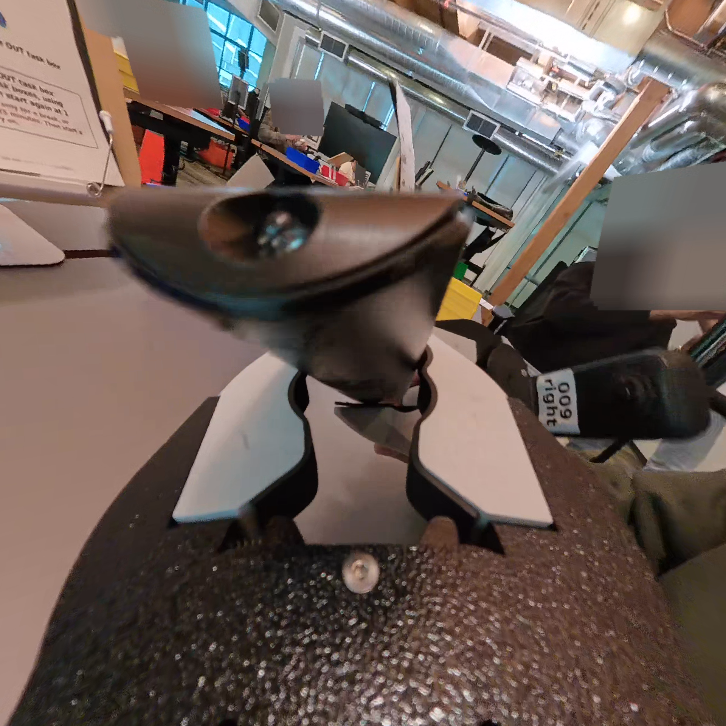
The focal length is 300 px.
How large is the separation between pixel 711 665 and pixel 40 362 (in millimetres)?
536

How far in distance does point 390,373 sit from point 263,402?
0.125 ft

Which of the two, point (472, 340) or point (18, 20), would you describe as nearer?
point (472, 340)

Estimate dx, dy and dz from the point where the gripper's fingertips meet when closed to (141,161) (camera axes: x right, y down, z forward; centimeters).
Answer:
(-198.7, -180.0, 259.6)

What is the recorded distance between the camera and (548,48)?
3.256 metres

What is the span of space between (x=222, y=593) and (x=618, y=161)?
529.7 centimetres

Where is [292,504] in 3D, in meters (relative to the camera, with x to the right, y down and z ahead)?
(-0.017, 0.033, 0.071)

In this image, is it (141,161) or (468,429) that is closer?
(468,429)

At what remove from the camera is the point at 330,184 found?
10.776ft

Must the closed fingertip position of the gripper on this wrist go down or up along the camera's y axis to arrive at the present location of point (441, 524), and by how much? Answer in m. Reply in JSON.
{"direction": "down", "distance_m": 0.042}

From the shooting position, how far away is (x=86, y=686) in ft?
0.126

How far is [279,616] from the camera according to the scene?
0.145 ft

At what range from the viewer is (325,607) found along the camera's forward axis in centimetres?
4.5

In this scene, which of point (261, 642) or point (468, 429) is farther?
point (468, 429)

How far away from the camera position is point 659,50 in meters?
2.404

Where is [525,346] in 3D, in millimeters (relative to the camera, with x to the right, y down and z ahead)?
(684, -68, 1279)

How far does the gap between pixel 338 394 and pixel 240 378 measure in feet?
1.003

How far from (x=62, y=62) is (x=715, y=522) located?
739mm

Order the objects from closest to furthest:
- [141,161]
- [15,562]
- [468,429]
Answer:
[468,429]
[15,562]
[141,161]

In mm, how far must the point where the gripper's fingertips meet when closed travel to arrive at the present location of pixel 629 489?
365

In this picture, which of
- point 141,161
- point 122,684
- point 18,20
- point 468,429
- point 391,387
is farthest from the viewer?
point 141,161

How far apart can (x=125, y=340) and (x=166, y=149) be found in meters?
2.411

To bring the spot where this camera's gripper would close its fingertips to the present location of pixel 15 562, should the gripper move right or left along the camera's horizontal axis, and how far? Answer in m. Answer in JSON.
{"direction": "left", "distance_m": 0.183}

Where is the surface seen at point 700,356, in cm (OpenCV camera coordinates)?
(68.4, -1.3, 61.6)

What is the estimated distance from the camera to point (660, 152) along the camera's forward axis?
3149 millimetres

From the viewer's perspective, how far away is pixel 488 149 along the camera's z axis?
11.991 ft

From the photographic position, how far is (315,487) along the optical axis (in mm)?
77
